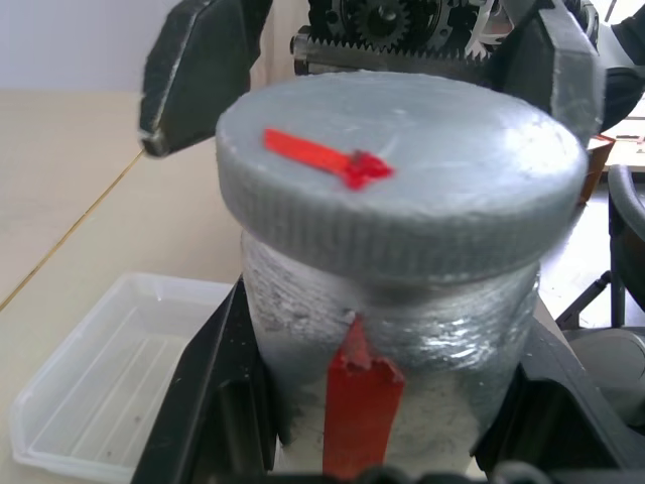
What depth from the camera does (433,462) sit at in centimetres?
6.3

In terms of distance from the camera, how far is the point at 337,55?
0.123 meters

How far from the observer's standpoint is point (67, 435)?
19.7cm

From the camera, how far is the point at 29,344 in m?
0.245

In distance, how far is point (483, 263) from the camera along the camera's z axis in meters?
0.053

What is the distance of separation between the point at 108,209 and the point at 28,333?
157 mm

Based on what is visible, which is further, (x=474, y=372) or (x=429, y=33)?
(x=429, y=33)

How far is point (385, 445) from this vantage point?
0.060 meters

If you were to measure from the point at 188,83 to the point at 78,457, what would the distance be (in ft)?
0.656

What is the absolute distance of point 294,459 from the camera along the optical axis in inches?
2.70

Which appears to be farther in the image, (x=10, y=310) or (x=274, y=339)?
(x=10, y=310)

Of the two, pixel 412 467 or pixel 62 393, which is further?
pixel 62 393

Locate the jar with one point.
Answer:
[389,342]

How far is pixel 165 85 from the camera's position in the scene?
0.068 m

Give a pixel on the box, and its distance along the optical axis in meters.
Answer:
(111, 387), 0.220 meters

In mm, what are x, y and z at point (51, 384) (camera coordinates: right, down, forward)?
(-147, 77, 212)

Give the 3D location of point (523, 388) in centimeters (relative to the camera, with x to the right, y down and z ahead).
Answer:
(3.0, 2.2, 5.9)

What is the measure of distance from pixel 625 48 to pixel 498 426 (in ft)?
0.985

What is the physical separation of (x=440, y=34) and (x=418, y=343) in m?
0.097
